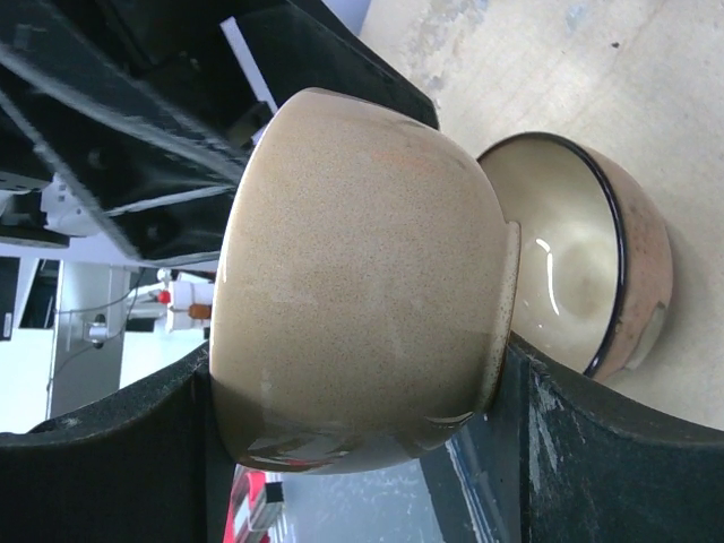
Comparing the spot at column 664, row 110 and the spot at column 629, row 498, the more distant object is the spot at column 664, row 110.
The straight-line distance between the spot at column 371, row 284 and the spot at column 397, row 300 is 0.7 centimetres.
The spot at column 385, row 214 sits 10.6 centimetres from the camera.
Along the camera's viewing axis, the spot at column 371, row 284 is 10.4 centimetres out.
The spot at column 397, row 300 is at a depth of 10.5 centimetres.
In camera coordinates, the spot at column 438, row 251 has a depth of 10.8 centimetres.
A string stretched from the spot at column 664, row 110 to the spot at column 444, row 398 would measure 20.0 centimetres.
